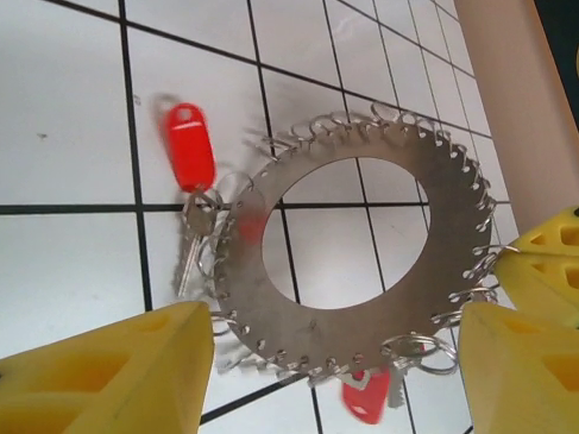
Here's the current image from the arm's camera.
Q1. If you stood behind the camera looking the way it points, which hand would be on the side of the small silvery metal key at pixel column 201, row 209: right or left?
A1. left

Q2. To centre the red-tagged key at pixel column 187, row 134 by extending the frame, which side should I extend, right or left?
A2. left

